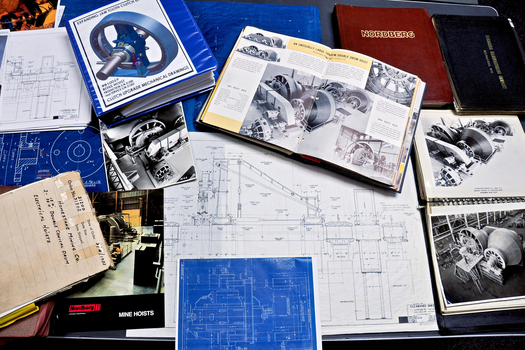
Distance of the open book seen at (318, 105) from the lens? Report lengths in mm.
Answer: 820
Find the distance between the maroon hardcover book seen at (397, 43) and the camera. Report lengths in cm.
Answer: 90.3
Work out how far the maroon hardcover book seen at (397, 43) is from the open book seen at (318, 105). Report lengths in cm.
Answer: 27.5
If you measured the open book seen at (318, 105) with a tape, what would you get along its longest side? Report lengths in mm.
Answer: 439
